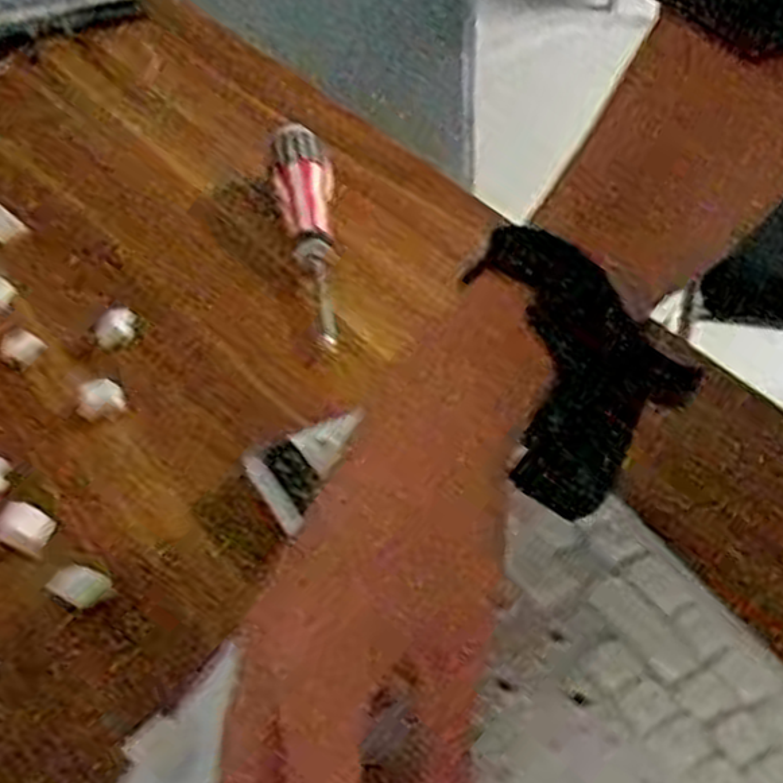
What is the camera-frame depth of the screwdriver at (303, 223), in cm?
58.7
